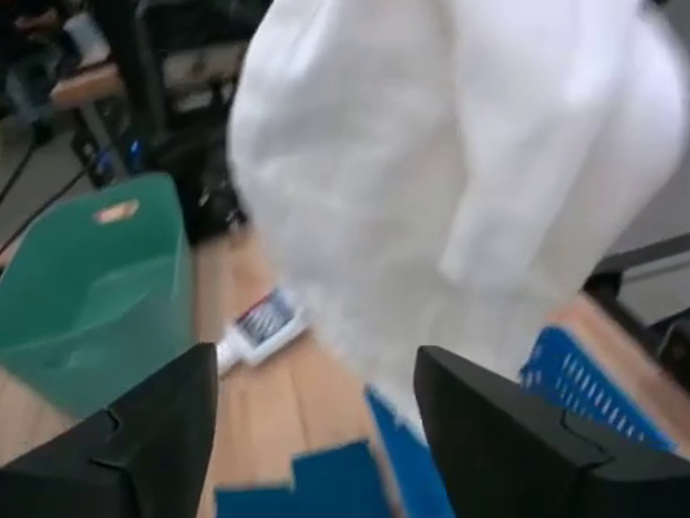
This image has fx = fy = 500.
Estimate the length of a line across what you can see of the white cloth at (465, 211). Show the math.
Real span ≈ 12.7 cm
Edges: (250, 211), (636, 211)
Span in pixels = 636 - 250 = 386 px
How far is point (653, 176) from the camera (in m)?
0.133
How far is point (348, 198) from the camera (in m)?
0.169
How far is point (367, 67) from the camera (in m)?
0.147
